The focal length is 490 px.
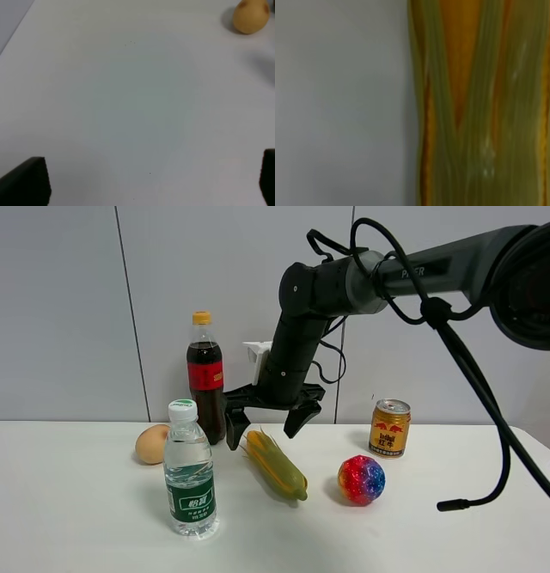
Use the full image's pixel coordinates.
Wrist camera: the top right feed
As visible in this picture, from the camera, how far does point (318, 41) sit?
0.192 meters

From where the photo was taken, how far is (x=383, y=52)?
0.622 feet

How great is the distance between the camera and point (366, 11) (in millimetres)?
188

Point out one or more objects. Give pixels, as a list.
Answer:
- corn (492, 131)

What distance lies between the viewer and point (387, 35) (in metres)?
0.188
